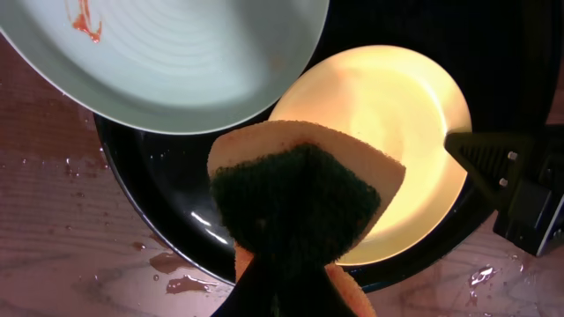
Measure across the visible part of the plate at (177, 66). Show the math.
Physical size: about 15.5 cm
Opposite edges: (34, 66), (304, 66)
Size in pixels = 304 - 34 = 270 px
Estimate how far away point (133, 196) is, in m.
0.208
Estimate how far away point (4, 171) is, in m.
0.206
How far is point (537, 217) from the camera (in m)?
0.171
